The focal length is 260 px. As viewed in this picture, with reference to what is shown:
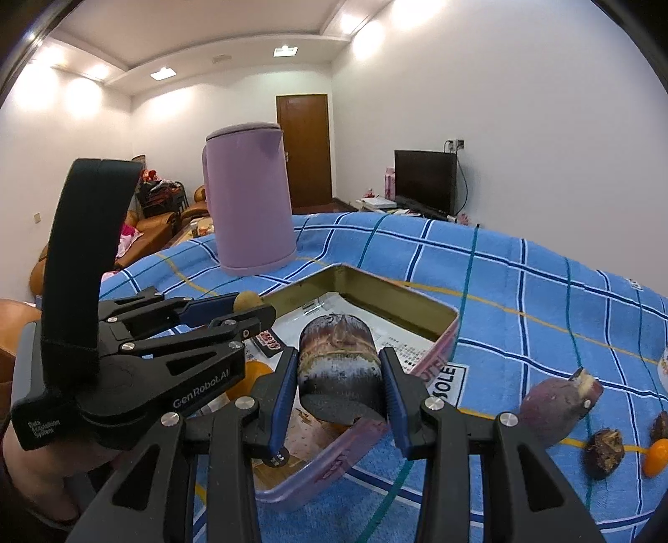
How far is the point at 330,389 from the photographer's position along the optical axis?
0.296 ft

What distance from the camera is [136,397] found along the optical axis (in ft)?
0.204

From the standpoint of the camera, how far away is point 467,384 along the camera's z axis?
7.14 inches

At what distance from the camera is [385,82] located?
6.617 ft

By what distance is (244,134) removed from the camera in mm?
286

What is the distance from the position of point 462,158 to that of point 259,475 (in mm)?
1920

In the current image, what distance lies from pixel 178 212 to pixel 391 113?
302.0cm

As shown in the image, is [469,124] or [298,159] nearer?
[469,124]

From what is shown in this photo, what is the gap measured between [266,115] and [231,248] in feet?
13.743

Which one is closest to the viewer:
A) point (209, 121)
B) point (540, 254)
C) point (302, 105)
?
point (540, 254)

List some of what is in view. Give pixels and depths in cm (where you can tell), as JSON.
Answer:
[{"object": "brown wooden door", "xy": [304, 150], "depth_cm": 382.4}, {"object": "black television", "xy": [425, 180], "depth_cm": 173.6}, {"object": "stepped white ceiling", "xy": [200, 37]}]

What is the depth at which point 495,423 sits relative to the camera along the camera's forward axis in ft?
0.201

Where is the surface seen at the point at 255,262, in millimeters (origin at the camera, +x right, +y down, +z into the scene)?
(-123, -38, 373)

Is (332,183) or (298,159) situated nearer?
(298,159)

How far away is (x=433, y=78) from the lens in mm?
1405

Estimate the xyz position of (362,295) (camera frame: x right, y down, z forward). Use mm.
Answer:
(28, 8, 282)

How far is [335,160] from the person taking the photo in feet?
12.923

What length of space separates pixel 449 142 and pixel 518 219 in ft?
2.523
